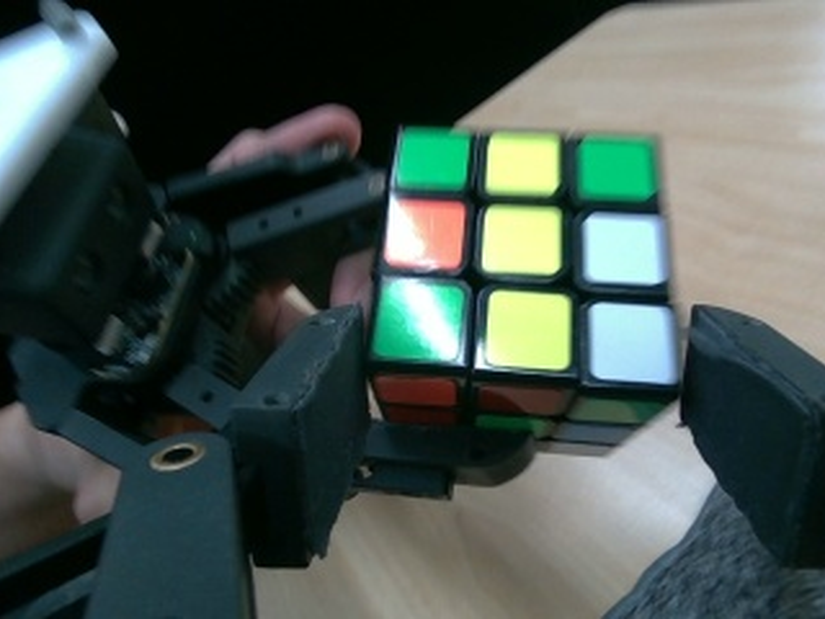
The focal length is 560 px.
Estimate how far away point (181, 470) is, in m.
0.06
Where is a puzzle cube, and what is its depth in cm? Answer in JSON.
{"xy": [522, 341], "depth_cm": 10.0}
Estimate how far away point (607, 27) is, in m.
0.57
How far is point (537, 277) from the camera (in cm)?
10.1
